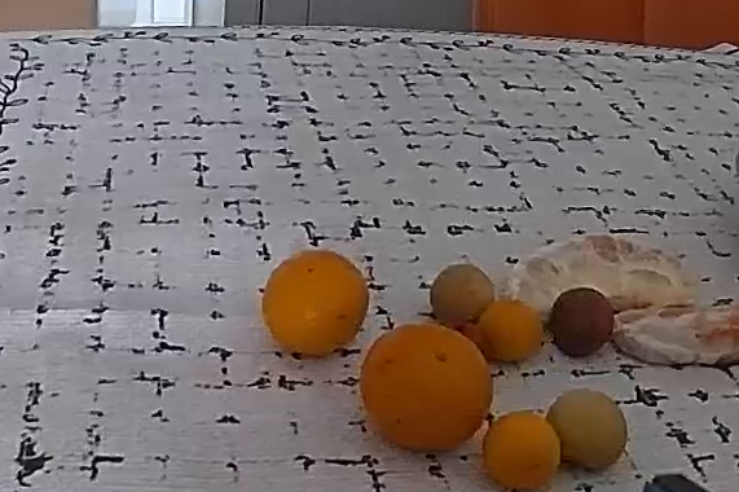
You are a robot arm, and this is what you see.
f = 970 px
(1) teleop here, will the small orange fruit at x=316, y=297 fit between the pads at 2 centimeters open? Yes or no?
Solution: no
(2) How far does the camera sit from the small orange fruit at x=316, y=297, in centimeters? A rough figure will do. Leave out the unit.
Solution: 34
